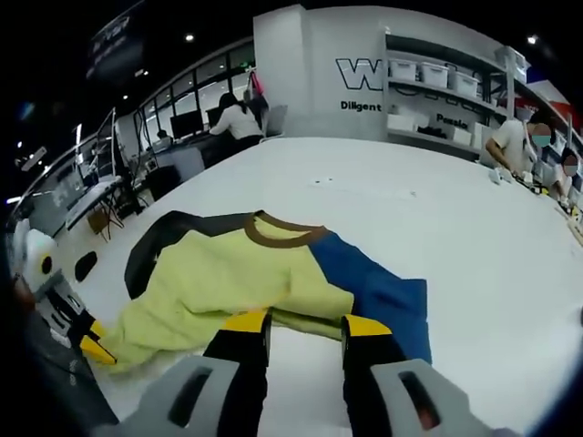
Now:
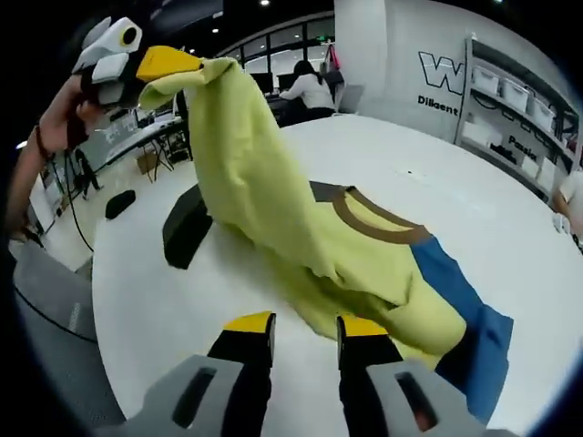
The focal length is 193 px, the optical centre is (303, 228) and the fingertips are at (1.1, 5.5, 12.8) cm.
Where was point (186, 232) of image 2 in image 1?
[142, 275]
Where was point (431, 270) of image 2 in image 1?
[328, 261]
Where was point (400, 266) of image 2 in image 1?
[299, 264]
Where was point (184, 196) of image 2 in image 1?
[135, 248]
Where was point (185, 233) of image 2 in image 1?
[142, 274]
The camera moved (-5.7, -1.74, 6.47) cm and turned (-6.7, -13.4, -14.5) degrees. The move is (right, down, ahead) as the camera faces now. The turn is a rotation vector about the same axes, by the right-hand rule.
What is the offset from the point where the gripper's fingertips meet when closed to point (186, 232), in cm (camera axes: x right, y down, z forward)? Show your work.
In image 1: (142, 275)
Lens distortion: too large to triangulate
Depth ~ 22.0 cm
Right of the camera ~ -15.4 cm
Down from the camera ~ 0.6 cm
Offset = (right, down, depth) - fingertips = (-15.4, 0.6, 22.0) - (1.1, 5.5, 12.8) = (-16.5, -4.9, 9.2) cm
If I closed now, would that point be between the fingertips? no
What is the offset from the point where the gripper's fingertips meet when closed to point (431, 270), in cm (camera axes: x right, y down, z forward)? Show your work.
In image 1: (328, 261)
Lens distortion: too large to triangulate
Depth ~ 17.1 cm
Right of the camera ~ 13.9 cm
Down from the camera ~ 4.6 cm
Offset = (right, down, depth) - fingertips = (13.9, 4.6, 17.1) - (1.1, 5.5, 12.8) = (12.8, -0.9, 4.3) cm
If I closed now, would that point be between the fingertips? no
